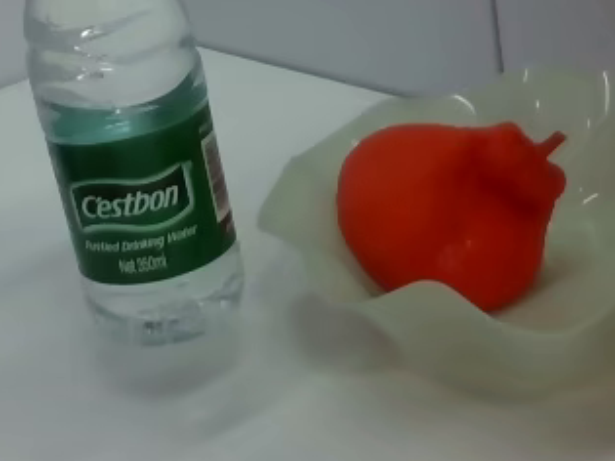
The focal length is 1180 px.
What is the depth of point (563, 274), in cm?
48.8
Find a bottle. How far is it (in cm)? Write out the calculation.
Position in the image: (116, 77)
Opposite edges: (37, 108), (202, 67)
Span in pixels = √((202 − 37)² + (108 − 67)²) = 170 px
Actual span ≈ 6.4 cm
Distance from the camera = focal length × actual span / span in pixels = 1180 × 6.4 / 170 = 44.4 cm
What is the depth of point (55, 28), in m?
0.423
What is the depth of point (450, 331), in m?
0.400
